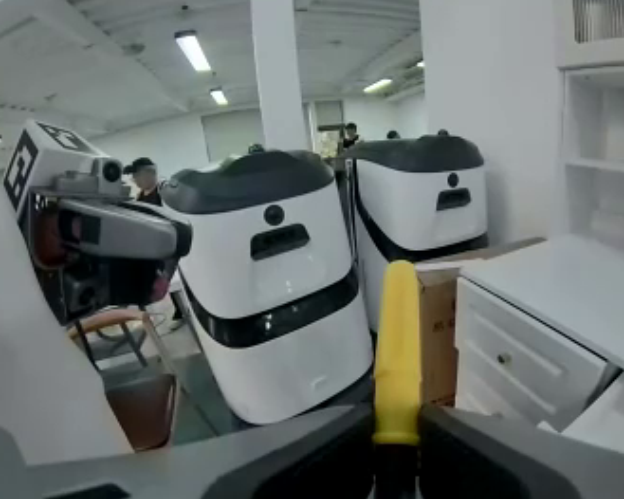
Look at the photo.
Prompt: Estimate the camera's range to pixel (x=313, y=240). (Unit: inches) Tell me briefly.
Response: Along the camera's viewing axis, pixel (x=313, y=240) is 32.9 in out.

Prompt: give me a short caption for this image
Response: Wrist view of a workspace with bulky white machines

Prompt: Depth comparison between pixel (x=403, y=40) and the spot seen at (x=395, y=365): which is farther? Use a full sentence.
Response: For pixel (x=403, y=40) versus the spot seen at (x=395, y=365), the deeper object is pixel (x=403, y=40).

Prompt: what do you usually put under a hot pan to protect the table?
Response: a trivet

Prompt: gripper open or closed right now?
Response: closed on something yellow

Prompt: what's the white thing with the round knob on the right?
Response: a drawer

